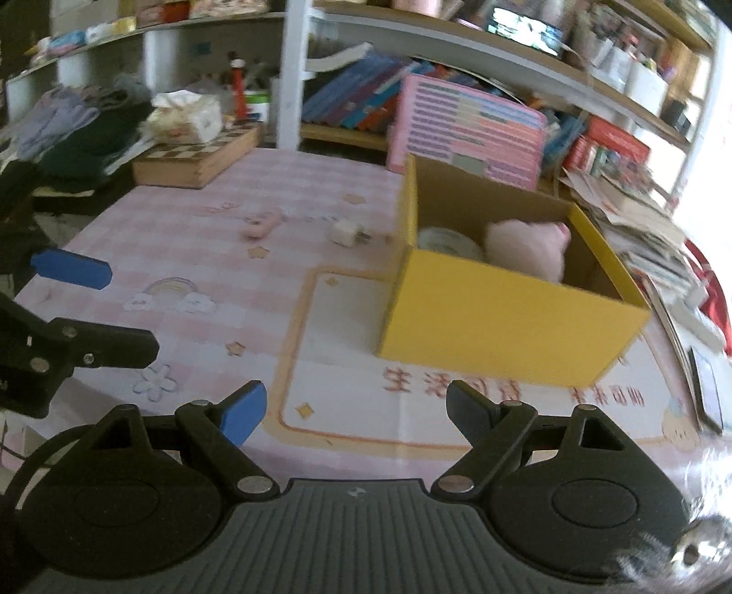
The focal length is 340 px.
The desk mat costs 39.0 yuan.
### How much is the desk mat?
The desk mat costs 39.0 yuan.

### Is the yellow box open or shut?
Open

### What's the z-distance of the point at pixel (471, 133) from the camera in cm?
60.2cm

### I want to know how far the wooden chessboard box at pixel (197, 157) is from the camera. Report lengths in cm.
47.6cm

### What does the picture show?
A robot gripper faces a cluttered desk with a pink checked mat, a yellow box holding a pink plush item, and shelves of books and supplies.

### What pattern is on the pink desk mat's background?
Checked

